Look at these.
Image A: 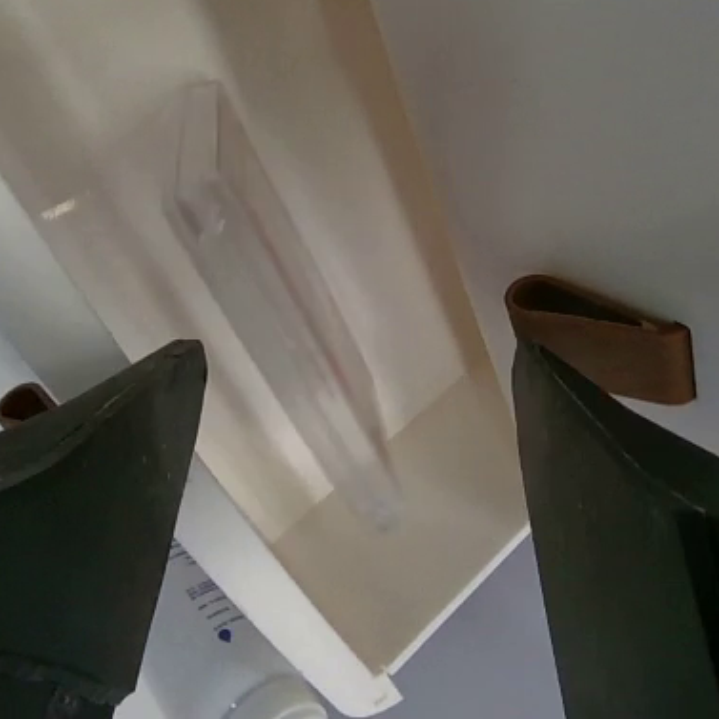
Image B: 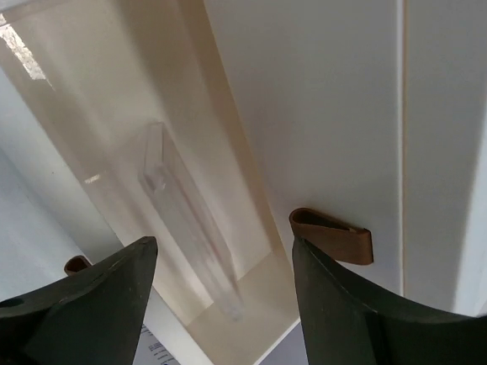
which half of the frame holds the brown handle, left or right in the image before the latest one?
right
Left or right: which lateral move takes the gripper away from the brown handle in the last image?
left
